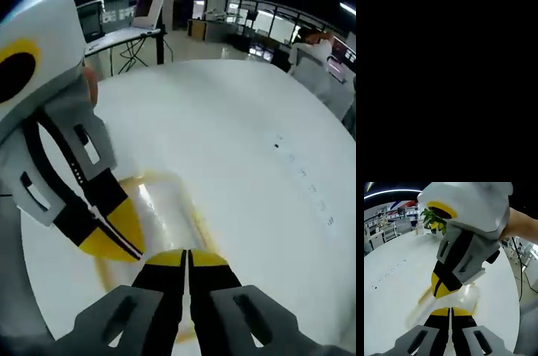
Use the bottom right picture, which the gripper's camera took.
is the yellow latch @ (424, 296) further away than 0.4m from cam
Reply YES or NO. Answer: NO
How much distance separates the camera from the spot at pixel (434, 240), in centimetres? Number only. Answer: 61.5
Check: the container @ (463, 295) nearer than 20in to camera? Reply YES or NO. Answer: YES
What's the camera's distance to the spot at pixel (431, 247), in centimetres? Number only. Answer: 50.0
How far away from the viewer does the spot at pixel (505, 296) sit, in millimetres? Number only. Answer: 241
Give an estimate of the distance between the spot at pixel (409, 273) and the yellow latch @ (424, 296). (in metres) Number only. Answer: 0.136
